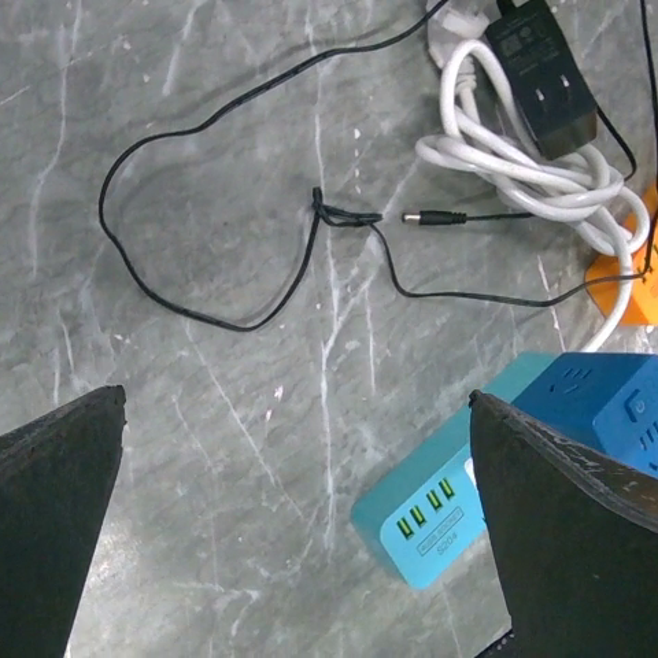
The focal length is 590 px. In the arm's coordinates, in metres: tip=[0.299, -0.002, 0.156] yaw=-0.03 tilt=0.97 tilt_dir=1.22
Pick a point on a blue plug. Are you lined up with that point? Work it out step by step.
Blue plug: at (601, 396)
Going straight down, the gripper lands at: (180, 370)
Error right in the picture ≈ 0.188 m
Error up in the picture ≈ -0.011 m
Picture right, in the arm's axes = (cos(yaw), sin(yaw)) = (cos(-0.03), sin(-0.03)) = (1.000, -0.030)
Picture up, in the arm's axes = (-sin(yaw), cos(yaw)) = (0.030, 1.000)
Move = error right * picture right + error up * picture up = 0.188 * (1.000, -0.030) + (-0.011) * (0.030, 1.000) = (0.188, -0.017) m
Goal = tip + move = (0.299, -0.002) + (0.188, -0.017) = (0.487, -0.019) m
Length of the move = sqrt(0.188^2 + (-0.017)^2) = 0.189 m
Lined up (within 0.02 m)? 0.189 >= 0.02, so no
